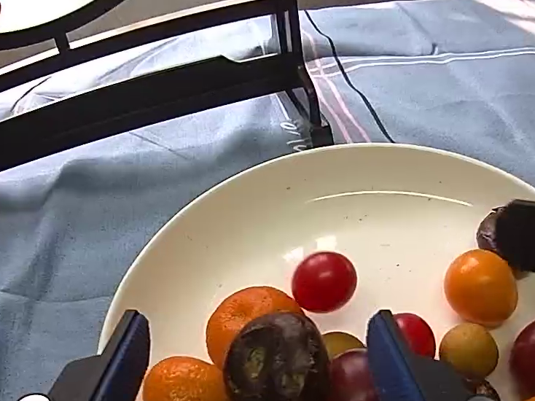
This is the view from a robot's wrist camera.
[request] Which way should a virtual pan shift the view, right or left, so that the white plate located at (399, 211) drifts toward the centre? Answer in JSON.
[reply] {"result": "right"}
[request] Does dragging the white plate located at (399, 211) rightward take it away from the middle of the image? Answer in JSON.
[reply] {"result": "yes"}
